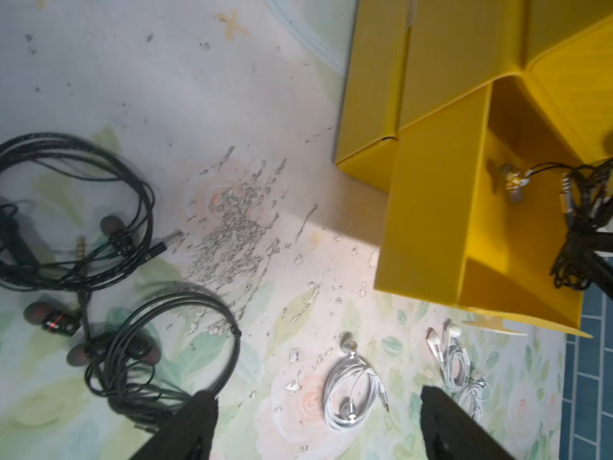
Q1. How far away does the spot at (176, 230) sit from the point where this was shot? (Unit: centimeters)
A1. Around 18.3 cm.

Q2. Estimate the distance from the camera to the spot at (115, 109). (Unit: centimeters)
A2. Around 17.2 cm.

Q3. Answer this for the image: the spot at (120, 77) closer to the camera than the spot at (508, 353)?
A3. Yep.

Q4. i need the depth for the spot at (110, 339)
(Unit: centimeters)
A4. Around 15.6 cm.

